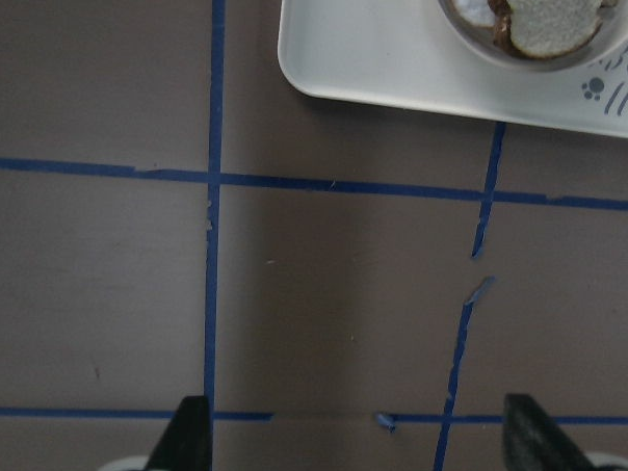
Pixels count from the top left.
[request] Is point (202, 158) nearer than 0.2 metres to the camera or not? Reply YES or NO.
[reply] NO
[request] What's the z-distance of point (322, 92) from the camera (metres)?
[reply] 0.420 metres
[request] Is point (205, 316) out past 0.19 metres from the camera? Reply YES or NO.
[reply] YES
[request] Please report the distance between the lens and point (198, 257). I need it in metres.
[reply] 0.463 metres
